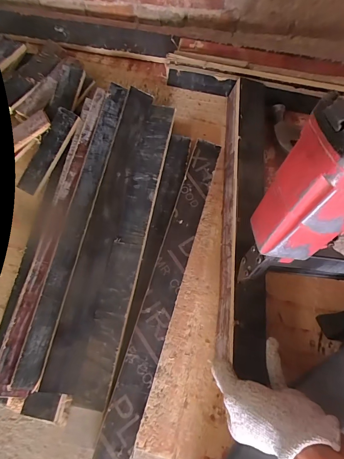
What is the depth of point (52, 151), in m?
0.50
